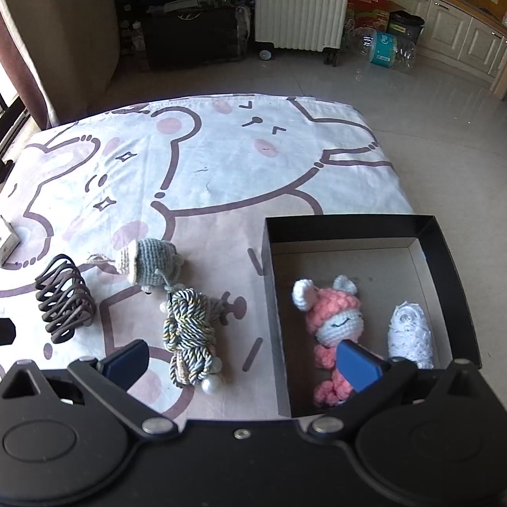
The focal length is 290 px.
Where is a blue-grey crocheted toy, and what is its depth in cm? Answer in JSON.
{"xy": [151, 259], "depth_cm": 27.3}
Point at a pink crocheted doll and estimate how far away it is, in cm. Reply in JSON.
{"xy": [333, 323], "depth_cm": 24.3}
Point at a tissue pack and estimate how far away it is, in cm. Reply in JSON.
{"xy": [3, 241], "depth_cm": 31.7}
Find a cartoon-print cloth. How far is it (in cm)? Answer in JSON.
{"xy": [239, 155], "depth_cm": 40.6}
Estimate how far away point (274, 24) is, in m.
0.81
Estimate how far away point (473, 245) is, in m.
0.55
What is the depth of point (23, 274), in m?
0.32
